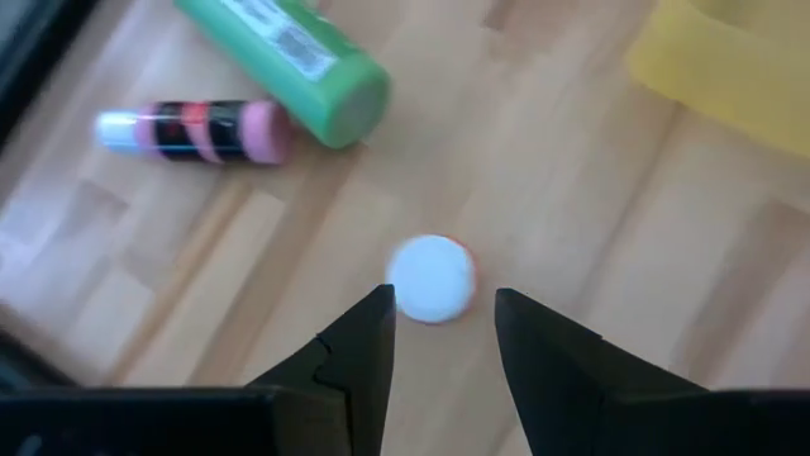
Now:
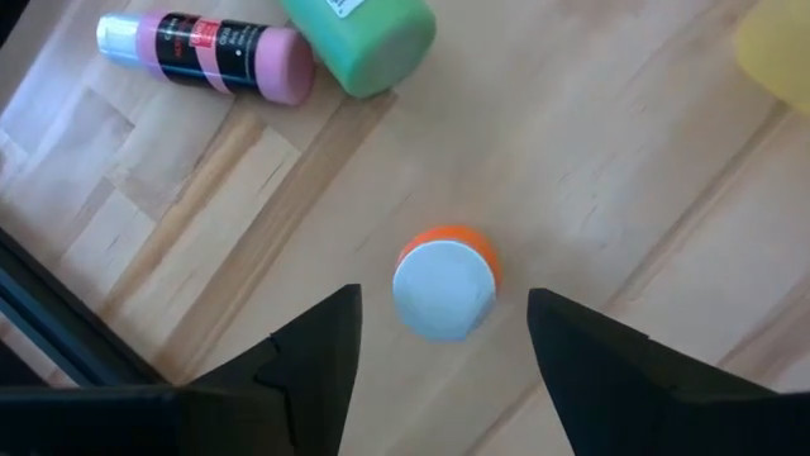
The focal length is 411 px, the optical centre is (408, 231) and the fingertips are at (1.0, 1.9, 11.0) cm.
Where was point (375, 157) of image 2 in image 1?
[354, 199]
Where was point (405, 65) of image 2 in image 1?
[370, 117]
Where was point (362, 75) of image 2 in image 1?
[335, 128]
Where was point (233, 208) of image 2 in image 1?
[229, 265]
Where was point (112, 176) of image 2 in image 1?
[109, 254]
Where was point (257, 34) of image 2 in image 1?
[242, 107]
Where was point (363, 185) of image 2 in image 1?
[348, 224]
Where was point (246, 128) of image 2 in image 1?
[235, 192]
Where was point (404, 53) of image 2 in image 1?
[368, 107]
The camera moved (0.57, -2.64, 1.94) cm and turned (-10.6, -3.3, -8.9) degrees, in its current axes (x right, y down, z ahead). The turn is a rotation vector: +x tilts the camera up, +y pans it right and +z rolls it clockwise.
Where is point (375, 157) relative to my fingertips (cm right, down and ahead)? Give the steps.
In image 1: (354, 199)
Lens distortion: small
Corrected for the turn = (354, 199) rotated by (10.6, 3.3, 8.9) degrees = (388, 115)
Parallax in y = 115 - 157 = -42 px
Pixels from centre = 115 - 231 = -116 px
Depth = (focal length × move down - pixels from centre × move ahead) / parallax = (411 × (-2.64) - (-116) × 1.94) / (-42) = (-1085.04 - (-225.04)) / (-42) = -860 / (-42) = 20.5 cm
Right of the camera = (x - centre x) × depth / focal length = (375 - 408) × 20.5 / 411 = -1.6 cm
Down from the camera = (y - centre y) × depth / focal length = (157 - 231) × 20.5 / 411 = -3.7 cm
From the fingertips = (right, down, depth) - fingertips = (-1.6, -3.7, 20.5) - (1.0, 1.9, 11.0) = (-2.6, -5.6, 9.5) cm
Between the fingers? no
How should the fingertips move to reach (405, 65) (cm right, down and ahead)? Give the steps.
In image 1: (370, 117)
Lens distortion: small
Corrected for the turn = (370, 117) rotated by (10.6, 3.3, 8.9) degrees = (417, 27)
Parallax in y = 27 - 65 = -38 px
Pixels from centre = 27 - 231 = -204 px
Depth = (focal length × move down - pixels from centre × move ahead) / parallax = (411 × (-2.64) - (-204) × 1.94) / (-38) = (-1085.04 - (-395.76)) / (-38) = -689.28 / (-38) = 18.1 cm
Right of the camera = (x - centre x) × depth / focal length = (405 - 408) × 18.1 / 411 = -0.1 cm
Down from the camera = (y - centre y) × depth / focal length = (65 - 231) × 18.1 / 411 = -7.3 cm
From the fingertips = (right, down, depth) - fingertips = (-0.1, -7.3, 18.1) - (1.0, 1.9, 11.0) = (-1.1, -9.2, 7.1) cm
Between the fingers? no
